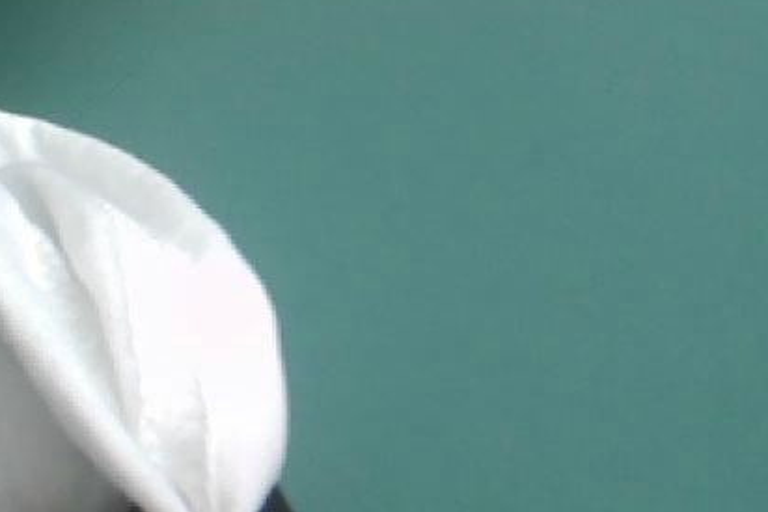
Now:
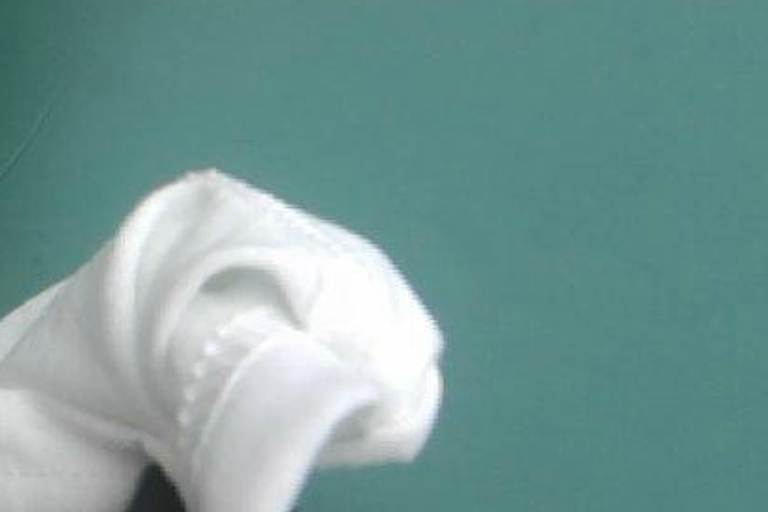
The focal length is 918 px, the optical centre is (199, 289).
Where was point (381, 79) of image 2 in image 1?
[382, 64]
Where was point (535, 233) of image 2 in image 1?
[469, 181]
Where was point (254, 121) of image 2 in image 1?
[295, 77]
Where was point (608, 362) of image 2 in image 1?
[504, 271]
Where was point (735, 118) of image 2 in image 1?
[610, 130]
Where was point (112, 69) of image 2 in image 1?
[205, 27]
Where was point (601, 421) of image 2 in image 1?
[494, 307]
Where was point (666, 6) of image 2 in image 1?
[576, 50]
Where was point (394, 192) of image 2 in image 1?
[381, 139]
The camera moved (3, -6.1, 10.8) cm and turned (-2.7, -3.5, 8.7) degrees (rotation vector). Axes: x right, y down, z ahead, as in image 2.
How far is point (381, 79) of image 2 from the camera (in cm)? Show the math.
Same point in image 1: (382, 64)
Lens distortion: small
With the camera's turn undone = (382, 64) rotated by (2.7, 3.5, -8.7) degrees = (403, -16)
Parallax in y = -16 − 79 = -95 px
Pixels from centre = -16 − 289 = -305 px
Depth = (focal length × move down − pixels from centre × move ahead) ÷ parallax = (918 × (-6.1) − (-305) × 10.8) ÷ (-95) = (-5599.8 − (-3294)) ÷ (-95) = -2305.8 ÷ (-95) = 24.3 cm
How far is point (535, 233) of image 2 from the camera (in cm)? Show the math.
Same point in image 1: (469, 181)
Lens distortion: small
With the camera's turn undone = (469, 181) rotated by (2.7, 3.5, -8.7) degrees = (510, 89)
Parallax in y = 89 − 233 = -144 px
Pixels from centre = 89 − 289 = -200 px
Depth = (focal length × move down − pixels from centre × move ahead) ÷ parallax = (918 × (-6.1) − (-200) × 10.8) ÷ (-144) = (-5599.8 − (-2160)) ÷ (-144) = -3439.8 ÷ (-144) = 23.9 cm
